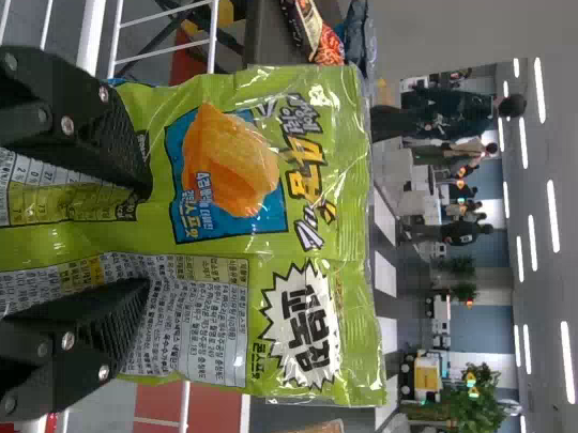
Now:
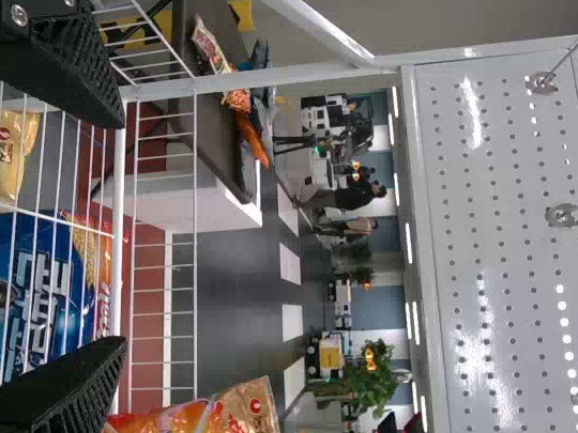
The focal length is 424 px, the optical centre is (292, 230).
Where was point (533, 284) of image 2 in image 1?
out of view
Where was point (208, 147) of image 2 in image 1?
hidden
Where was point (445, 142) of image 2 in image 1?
out of view
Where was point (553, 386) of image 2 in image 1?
out of view
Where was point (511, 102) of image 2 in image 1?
out of view
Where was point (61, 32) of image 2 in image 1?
on the gripper
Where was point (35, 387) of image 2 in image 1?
on the gripper
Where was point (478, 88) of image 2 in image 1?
out of view
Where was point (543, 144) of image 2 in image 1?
out of view
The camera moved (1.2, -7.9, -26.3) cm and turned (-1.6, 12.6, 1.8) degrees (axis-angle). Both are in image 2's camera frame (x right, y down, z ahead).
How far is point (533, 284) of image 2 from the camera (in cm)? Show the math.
In image 1: out of view, so can't triangulate
Depth ≈ 40.7 cm
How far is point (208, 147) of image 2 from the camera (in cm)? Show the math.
In image 1: hidden, so can't triangulate
Depth ≈ 130.5 cm
